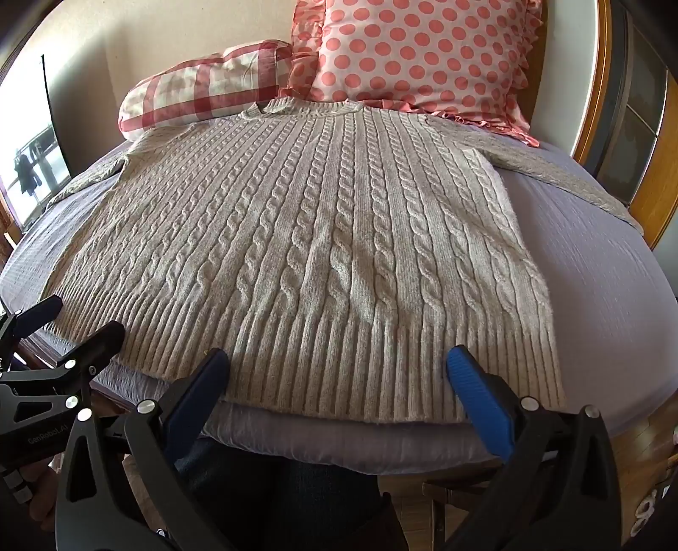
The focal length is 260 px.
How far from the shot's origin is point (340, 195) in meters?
0.198

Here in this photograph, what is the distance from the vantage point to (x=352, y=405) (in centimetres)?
9.9

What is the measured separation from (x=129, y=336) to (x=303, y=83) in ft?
1.612

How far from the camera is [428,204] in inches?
7.40

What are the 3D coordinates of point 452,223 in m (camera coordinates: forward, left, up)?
(0.170, -0.081, 0.038)

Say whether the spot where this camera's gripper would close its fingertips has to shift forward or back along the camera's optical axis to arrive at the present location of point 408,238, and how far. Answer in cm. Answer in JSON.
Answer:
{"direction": "forward", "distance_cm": 3.4}

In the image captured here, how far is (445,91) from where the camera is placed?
0.371m

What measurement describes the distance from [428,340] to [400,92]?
1.546 ft

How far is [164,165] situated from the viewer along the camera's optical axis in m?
0.279

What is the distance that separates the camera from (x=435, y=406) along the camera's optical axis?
96 mm

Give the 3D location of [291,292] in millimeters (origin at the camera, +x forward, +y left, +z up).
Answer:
(136, 24, -8)

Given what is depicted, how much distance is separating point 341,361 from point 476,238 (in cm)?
12.0

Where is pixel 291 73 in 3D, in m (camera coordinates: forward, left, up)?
(0.373, 0.085, 0.376)

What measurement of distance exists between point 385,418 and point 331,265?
0.087m

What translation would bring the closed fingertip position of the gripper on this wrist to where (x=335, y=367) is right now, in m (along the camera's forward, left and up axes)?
(-0.019, 0.002, -0.003)

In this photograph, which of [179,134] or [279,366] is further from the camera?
[179,134]

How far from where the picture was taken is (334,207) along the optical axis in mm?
188

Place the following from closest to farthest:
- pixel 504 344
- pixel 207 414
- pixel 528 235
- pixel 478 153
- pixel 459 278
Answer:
pixel 207 414
pixel 504 344
pixel 459 278
pixel 528 235
pixel 478 153

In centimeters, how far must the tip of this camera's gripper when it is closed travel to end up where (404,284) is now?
4.9

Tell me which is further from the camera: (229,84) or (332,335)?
(229,84)

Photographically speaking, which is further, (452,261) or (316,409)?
(452,261)

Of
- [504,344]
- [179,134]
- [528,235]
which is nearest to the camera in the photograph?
[504,344]

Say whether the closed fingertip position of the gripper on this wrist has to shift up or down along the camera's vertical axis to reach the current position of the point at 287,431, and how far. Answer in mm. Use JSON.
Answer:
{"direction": "down", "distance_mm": 28}

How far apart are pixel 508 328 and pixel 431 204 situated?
0.112 metres

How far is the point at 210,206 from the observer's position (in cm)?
19.5

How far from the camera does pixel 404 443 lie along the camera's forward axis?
0.091 m

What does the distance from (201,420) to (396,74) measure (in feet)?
1.728
